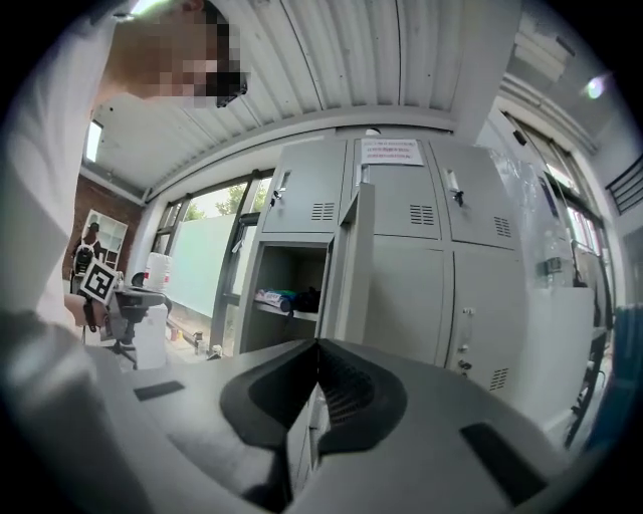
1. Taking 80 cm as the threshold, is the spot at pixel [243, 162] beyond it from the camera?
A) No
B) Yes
B
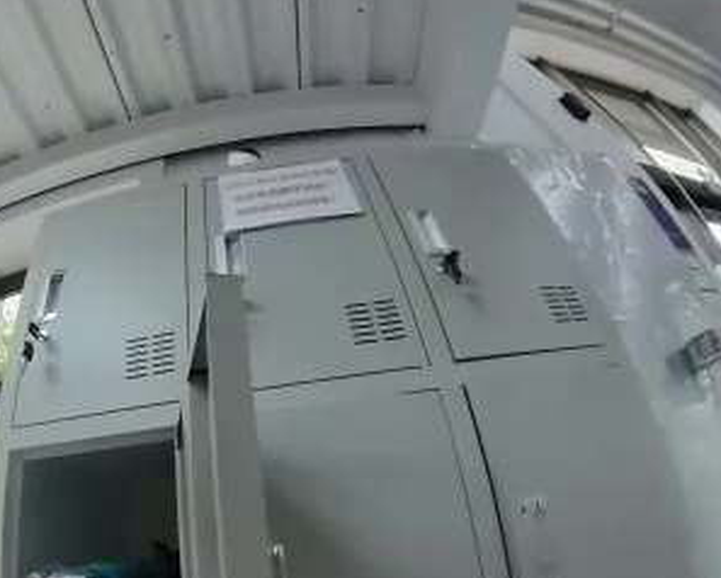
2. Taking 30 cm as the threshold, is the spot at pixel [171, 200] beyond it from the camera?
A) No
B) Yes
B
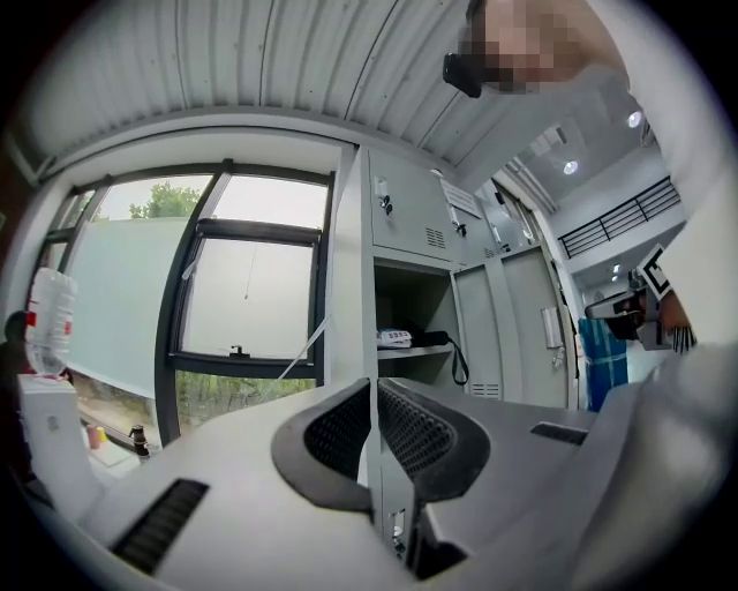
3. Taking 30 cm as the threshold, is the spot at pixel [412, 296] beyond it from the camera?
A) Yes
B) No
A
